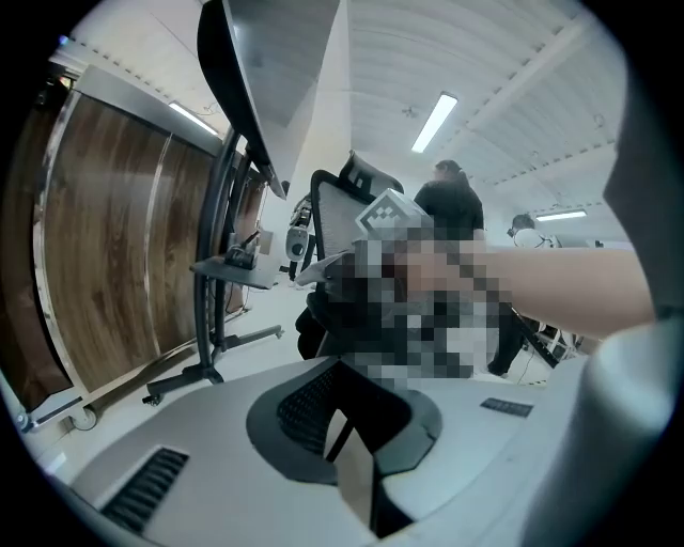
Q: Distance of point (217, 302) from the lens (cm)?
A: approx. 66 cm
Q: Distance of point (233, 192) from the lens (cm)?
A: approx. 62 cm
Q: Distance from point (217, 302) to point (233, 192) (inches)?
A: approx. 21 in
